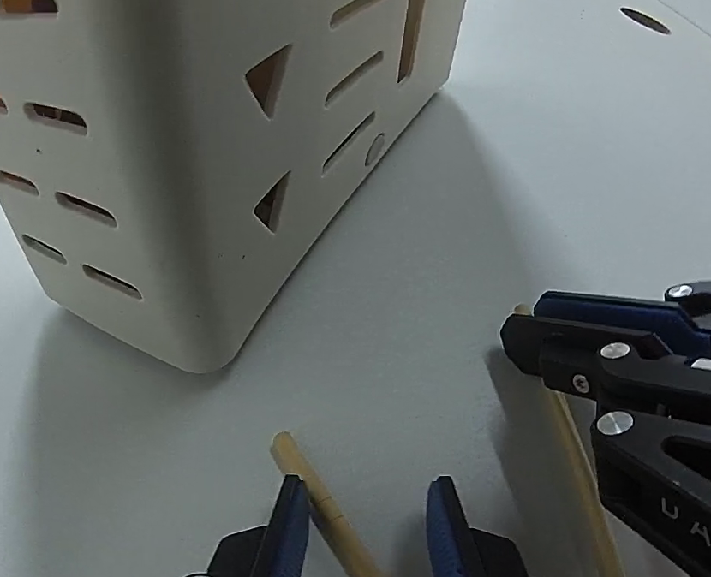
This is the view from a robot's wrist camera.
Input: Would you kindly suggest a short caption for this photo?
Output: Robot grippers beside a slotted container
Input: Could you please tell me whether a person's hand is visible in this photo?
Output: No, none is visible
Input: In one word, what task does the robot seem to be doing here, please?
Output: Grasping
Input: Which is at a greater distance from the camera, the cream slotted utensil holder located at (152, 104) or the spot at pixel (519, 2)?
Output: The spot at pixel (519, 2) is more distant.
